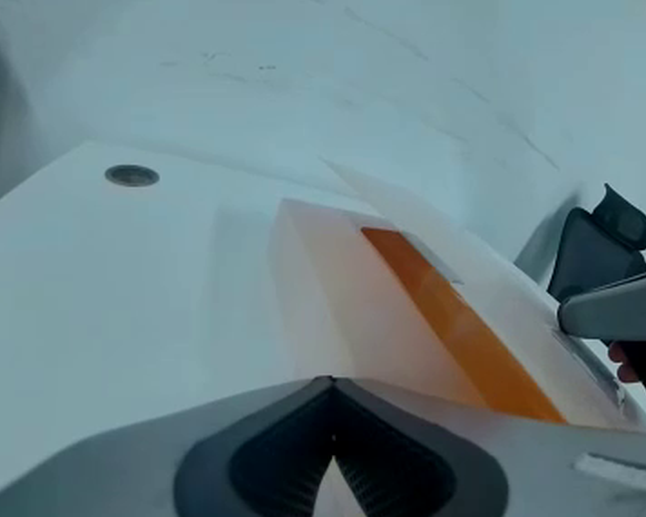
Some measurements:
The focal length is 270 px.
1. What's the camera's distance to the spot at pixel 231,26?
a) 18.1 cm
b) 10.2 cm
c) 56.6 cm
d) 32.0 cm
d)
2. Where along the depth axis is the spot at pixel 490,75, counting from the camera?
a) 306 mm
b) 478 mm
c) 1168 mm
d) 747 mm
b)
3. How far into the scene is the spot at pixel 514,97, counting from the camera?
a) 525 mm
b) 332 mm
a)
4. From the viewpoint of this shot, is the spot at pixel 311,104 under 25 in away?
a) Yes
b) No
a)
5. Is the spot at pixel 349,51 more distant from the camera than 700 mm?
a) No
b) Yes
a)
